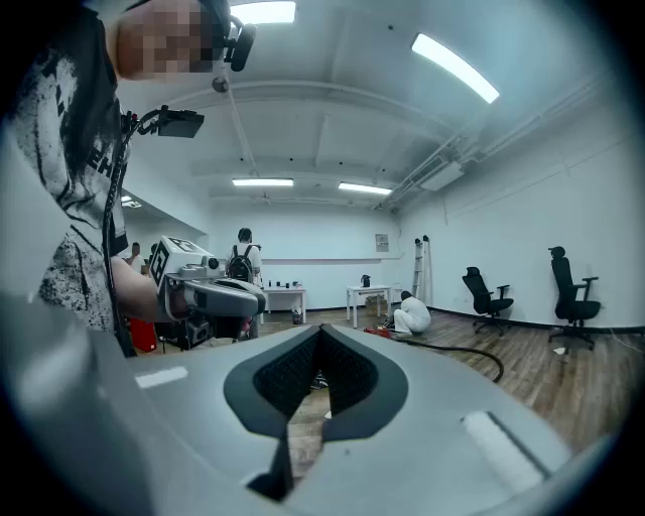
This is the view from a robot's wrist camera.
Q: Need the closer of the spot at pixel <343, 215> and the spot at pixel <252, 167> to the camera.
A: the spot at pixel <252, 167>
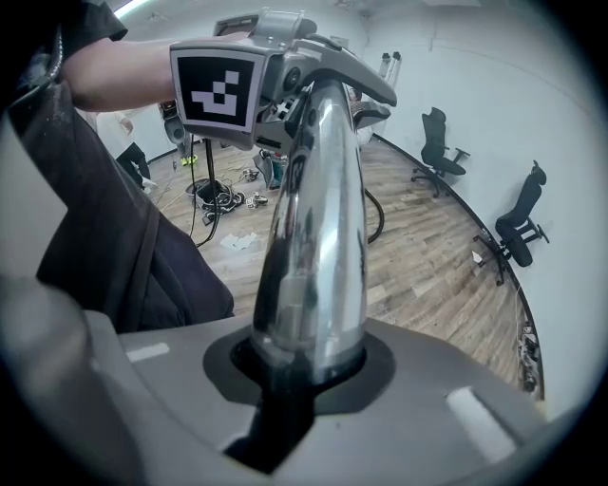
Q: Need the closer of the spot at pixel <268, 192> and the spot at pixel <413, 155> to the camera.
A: the spot at pixel <268, 192>
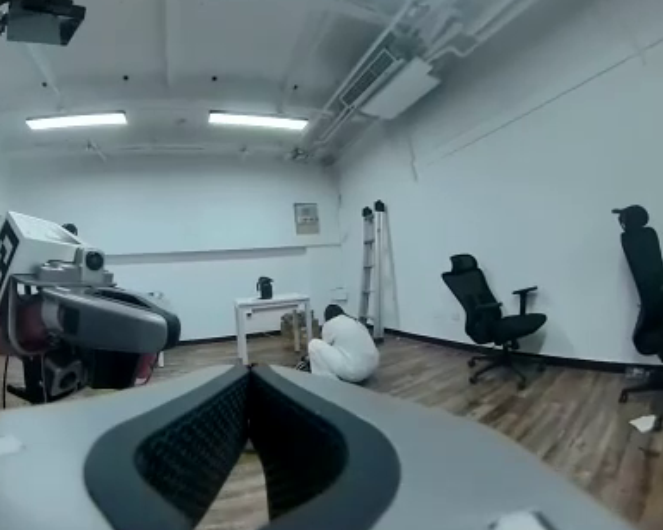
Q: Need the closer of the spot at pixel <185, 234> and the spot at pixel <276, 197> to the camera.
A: the spot at pixel <185, 234>
